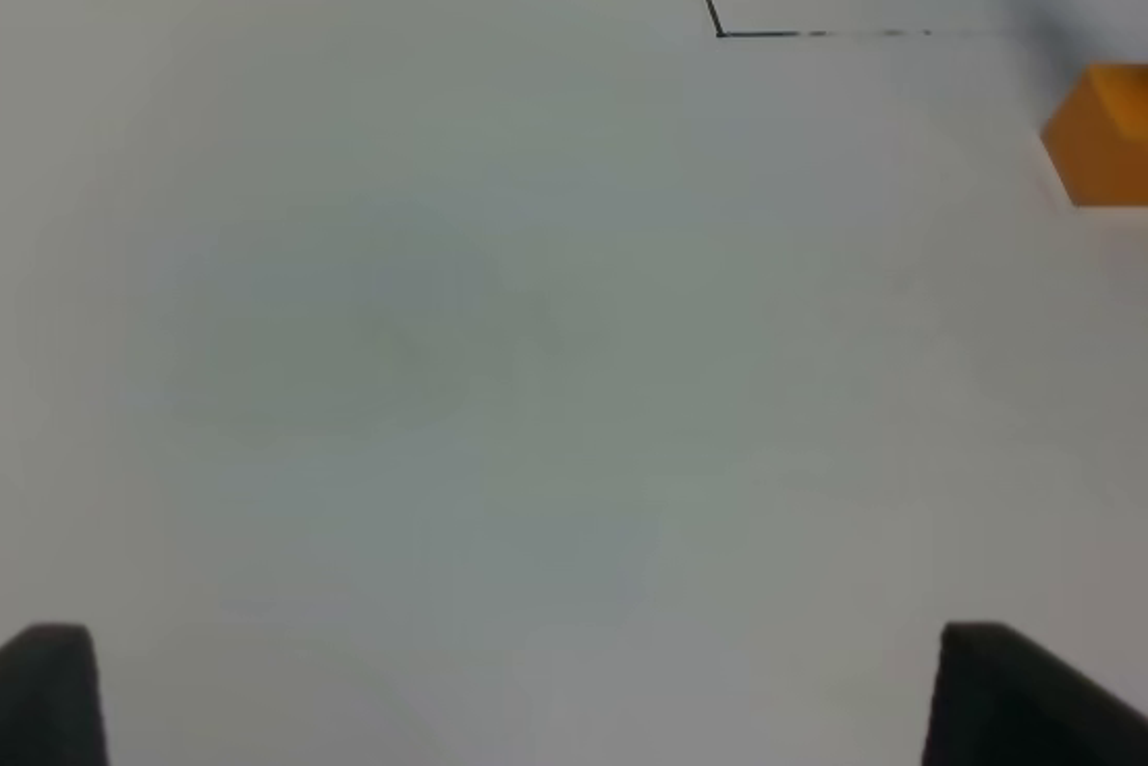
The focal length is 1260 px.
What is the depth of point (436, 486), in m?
0.39
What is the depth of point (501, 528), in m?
0.39
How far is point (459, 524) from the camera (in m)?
0.39
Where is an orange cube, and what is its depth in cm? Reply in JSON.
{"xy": [1095, 138], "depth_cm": 48.2}
